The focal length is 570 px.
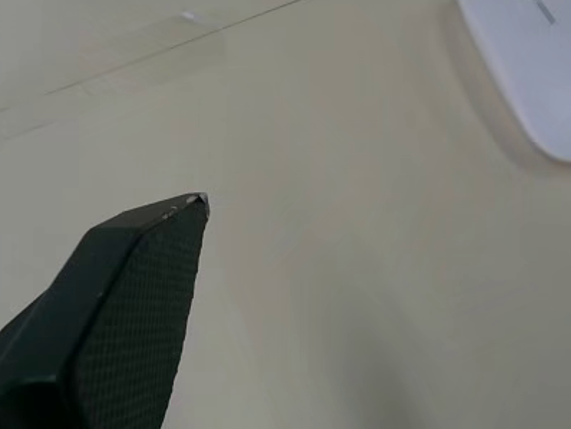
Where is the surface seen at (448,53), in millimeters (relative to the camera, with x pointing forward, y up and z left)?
(251, 75, -76)

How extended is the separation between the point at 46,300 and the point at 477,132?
194 millimetres

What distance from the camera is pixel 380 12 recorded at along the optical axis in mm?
278

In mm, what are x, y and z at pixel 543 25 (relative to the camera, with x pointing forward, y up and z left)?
(239, 86, -117)

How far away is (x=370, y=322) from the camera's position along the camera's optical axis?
193 mm

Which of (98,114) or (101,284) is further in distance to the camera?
(98,114)

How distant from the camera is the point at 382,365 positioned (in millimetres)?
184

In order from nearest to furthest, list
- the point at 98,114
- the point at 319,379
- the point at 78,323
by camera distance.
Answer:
the point at 78,323 → the point at 319,379 → the point at 98,114

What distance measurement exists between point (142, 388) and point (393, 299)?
132 mm

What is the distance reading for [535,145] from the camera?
21.4cm

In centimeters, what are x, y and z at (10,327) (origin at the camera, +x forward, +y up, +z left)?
(6.7, -1.2, 3.0)

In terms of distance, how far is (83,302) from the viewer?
0.066 meters

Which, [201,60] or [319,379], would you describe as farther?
[201,60]

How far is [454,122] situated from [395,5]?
0.085 meters

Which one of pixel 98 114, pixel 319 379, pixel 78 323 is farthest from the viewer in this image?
pixel 98 114

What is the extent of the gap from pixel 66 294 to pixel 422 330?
0.455 feet

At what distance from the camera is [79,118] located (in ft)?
0.957

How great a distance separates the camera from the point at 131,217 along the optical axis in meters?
0.086

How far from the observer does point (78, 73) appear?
1.017 feet

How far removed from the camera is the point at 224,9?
0.310 meters

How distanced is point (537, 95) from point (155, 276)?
0.199 metres

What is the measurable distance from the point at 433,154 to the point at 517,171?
0.112 feet
